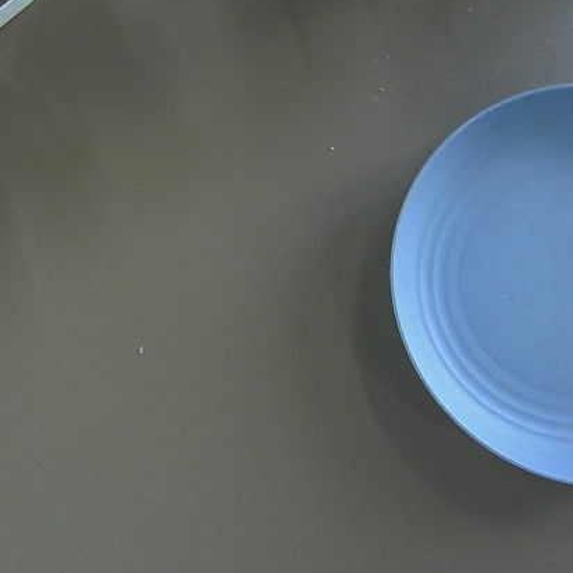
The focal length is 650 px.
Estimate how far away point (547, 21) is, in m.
0.407
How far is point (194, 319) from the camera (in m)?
0.393
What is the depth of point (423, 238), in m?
0.381
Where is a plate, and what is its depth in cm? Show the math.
Pixel: (530, 276)
Endpoints: (529, 92), (529, 469)
Apparent size = 469 - 92 = 377 px
Physical size: about 21.2 cm
Distance = focal length * physical size / apparent size = 650 * 21.2 / 377 = 36.6 cm
